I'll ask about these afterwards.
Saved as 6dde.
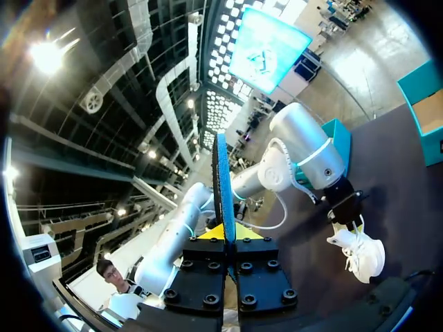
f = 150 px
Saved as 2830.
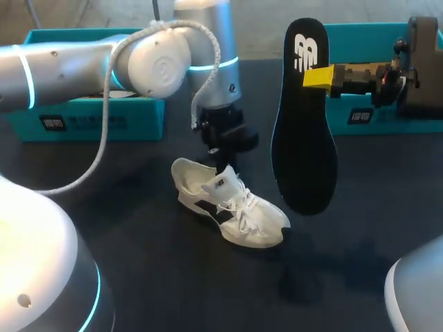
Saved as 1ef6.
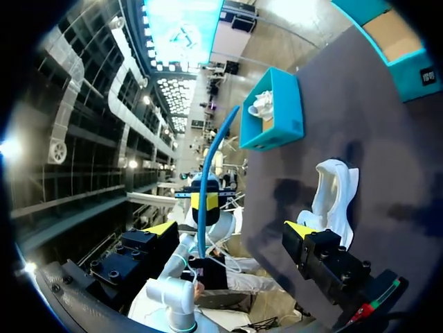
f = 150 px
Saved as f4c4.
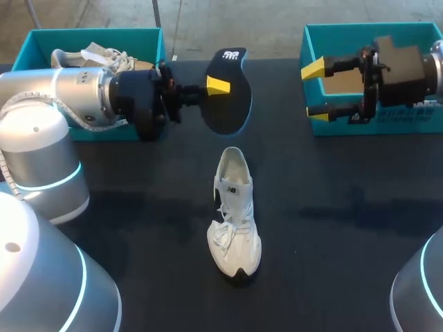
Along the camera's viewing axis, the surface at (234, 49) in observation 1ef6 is 4.12 metres out.
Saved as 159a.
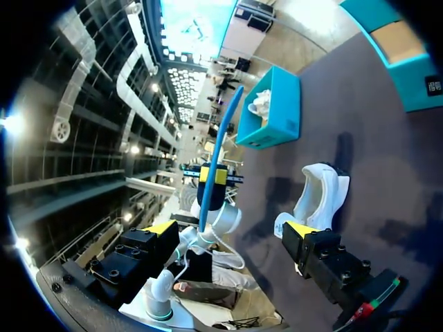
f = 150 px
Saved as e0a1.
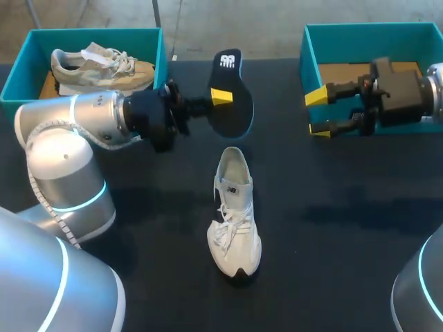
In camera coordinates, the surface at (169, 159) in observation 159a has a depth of 7.31 metres.
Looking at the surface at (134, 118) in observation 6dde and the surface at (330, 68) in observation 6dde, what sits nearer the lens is the surface at (330, 68) in observation 6dde.
